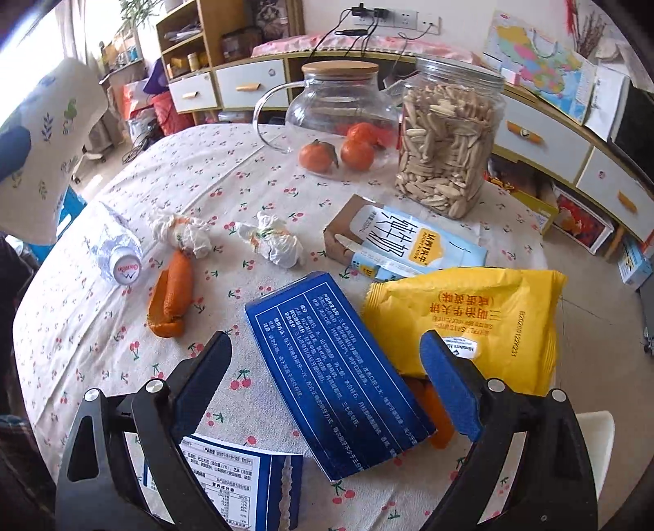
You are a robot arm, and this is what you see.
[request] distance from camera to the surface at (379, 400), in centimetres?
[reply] It's about 10.4cm away.
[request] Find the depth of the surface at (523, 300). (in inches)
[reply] It's roughly 4.0in from the lens.
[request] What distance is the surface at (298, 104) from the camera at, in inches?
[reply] 9.3in or so.
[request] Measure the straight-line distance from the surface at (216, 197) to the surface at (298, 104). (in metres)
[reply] About 0.140m.
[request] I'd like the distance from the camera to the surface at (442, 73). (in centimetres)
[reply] About 14.1cm.
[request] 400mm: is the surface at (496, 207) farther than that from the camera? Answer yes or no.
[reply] No.
